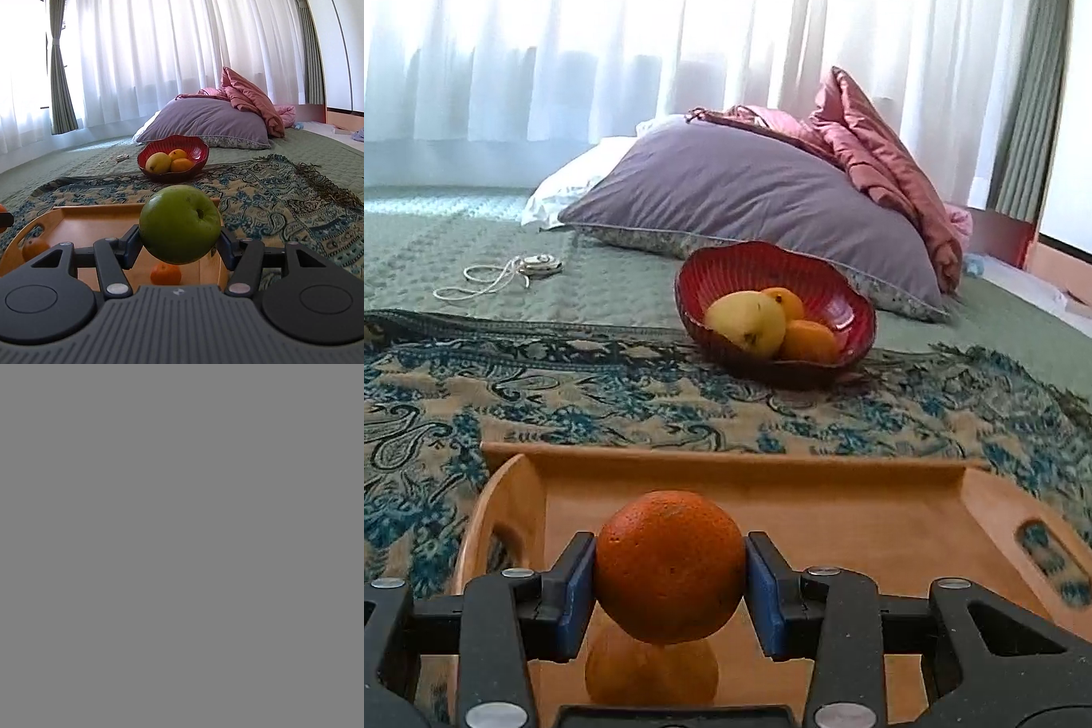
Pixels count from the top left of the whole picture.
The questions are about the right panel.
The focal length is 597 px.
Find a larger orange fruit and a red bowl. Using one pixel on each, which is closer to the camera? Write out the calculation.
Larger orange fruit: pixel (669, 568), depth ~ 12.6 cm
Red bowl: pixel (778, 322), depth ~ 57.1 cm
Depths: 12.6 < 57.1
Closer to the camera: larger orange fruit
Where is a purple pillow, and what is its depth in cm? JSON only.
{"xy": [758, 203], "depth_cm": 96.2}
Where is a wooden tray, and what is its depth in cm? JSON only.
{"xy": [878, 514], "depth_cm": 38.0}
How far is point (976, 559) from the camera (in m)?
0.344
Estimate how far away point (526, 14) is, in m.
1.330
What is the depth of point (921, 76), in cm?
147.1
